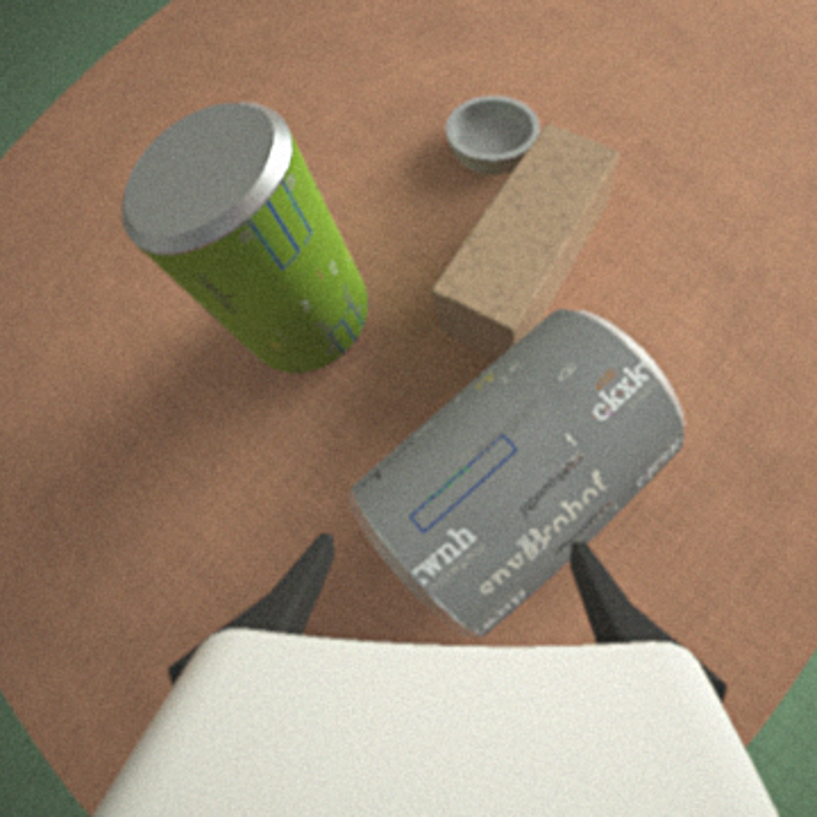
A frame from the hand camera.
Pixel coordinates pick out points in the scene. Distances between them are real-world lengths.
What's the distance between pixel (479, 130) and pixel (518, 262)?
4.9 inches.

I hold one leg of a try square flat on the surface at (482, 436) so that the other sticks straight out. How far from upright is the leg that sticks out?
20°.

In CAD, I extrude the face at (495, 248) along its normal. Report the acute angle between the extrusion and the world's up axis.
0°.

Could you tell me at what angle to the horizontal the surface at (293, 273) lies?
90°.

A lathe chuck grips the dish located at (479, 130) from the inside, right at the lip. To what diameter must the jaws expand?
1.8 inches.

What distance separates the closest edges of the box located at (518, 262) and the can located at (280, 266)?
1.5 inches.

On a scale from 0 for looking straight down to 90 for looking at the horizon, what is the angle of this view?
19°.

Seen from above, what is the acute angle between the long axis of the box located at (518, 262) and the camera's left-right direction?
58°.

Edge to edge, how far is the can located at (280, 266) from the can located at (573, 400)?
2.5 inches.

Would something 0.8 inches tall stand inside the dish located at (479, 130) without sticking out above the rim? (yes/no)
No.

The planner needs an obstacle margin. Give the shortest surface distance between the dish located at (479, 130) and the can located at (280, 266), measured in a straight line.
3.4 inches.

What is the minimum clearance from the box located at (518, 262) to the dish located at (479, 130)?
0.4 inches.

